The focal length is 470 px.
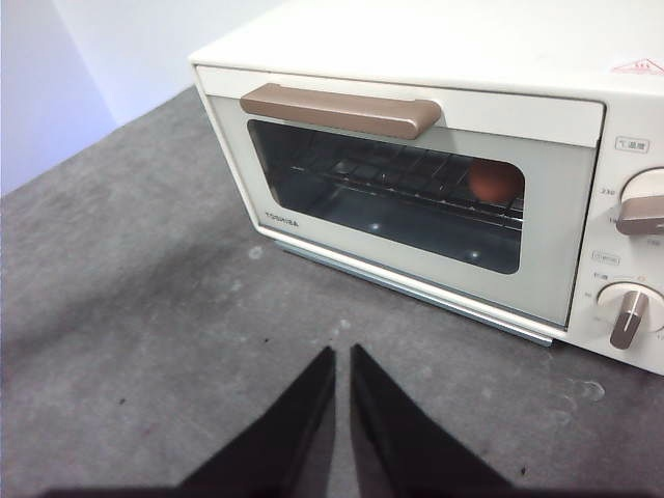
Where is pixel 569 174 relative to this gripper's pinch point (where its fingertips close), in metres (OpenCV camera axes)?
(0.116, -0.067, 0.117)

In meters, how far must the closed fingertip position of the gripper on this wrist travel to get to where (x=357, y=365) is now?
0.01

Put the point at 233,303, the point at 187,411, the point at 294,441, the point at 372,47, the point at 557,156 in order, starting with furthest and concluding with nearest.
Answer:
1. the point at 233,303
2. the point at 187,411
3. the point at 372,47
4. the point at 557,156
5. the point at 294,441

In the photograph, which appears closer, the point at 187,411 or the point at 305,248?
the point at 187,411

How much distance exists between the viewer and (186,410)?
0.36 meters

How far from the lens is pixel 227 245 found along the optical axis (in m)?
0.51

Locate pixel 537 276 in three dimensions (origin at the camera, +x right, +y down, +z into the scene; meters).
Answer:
(0.125, 0.018, 0.298)

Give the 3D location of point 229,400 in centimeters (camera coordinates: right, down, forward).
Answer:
(-8.4, 11.7, 35.8)

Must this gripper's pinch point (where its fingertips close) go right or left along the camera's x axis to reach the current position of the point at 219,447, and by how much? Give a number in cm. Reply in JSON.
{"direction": "left", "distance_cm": 8.6}

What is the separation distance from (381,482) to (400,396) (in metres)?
0.02

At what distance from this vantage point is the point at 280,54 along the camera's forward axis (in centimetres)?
32.1

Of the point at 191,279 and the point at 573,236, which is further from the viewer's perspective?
the point at 191,279

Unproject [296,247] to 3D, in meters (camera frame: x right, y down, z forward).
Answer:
(-0.043, 0.000, 0.460)

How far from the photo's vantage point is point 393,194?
0.48 meters

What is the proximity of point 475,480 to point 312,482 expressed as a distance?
3.2cm

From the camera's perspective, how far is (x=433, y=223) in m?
0.44

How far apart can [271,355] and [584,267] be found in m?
0.24

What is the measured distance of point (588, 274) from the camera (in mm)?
270

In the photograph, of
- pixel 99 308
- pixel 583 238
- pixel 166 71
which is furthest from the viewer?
pixel 166 71

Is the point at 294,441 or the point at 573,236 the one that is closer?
the point at 294,441

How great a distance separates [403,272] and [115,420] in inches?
9.92

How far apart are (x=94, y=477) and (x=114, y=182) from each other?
1.451 feet

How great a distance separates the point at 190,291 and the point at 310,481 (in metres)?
0.41

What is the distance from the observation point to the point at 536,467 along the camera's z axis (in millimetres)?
284

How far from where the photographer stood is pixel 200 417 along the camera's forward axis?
0.35 metres

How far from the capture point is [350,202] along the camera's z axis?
0.49 metres

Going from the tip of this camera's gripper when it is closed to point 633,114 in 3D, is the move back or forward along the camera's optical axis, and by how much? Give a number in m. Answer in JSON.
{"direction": "forward", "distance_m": 0.080}
